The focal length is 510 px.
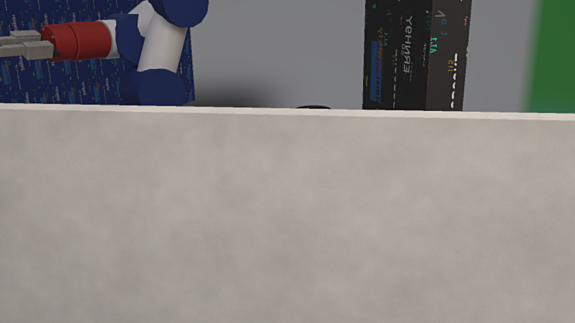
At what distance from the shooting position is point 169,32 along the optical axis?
1055mm

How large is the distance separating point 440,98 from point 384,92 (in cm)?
12.8

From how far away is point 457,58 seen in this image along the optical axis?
27.65 inches

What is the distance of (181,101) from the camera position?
108.6cm

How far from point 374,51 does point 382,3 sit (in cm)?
7.7

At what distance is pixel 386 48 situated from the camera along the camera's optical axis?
0.802 metres

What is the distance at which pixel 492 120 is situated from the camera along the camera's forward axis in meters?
0.309

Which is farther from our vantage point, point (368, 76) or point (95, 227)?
point (368, 76)

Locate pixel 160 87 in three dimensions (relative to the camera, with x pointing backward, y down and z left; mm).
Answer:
(-1051, -151, 260)

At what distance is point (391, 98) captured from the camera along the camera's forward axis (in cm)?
80.1

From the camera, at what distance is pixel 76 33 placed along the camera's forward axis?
3.256 ft

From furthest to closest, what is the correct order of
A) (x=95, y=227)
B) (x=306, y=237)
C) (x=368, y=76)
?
(x=368, y=76), (x=95, y=227), (x=306, y=237)

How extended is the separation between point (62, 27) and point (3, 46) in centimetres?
12.0

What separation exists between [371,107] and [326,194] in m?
0.557

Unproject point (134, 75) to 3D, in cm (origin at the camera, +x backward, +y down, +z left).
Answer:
(-106.7, -17.9, 31.8)

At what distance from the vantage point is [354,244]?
1.144 feet

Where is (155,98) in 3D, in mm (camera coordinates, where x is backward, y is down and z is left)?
(-1049, -129, 270)

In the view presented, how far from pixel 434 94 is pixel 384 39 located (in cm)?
14.6

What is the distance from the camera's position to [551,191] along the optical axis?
316 millimetres

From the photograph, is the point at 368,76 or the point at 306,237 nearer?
the point at 306,237

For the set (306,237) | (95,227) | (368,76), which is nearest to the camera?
(306,237)

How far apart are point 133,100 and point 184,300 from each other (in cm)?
75.0
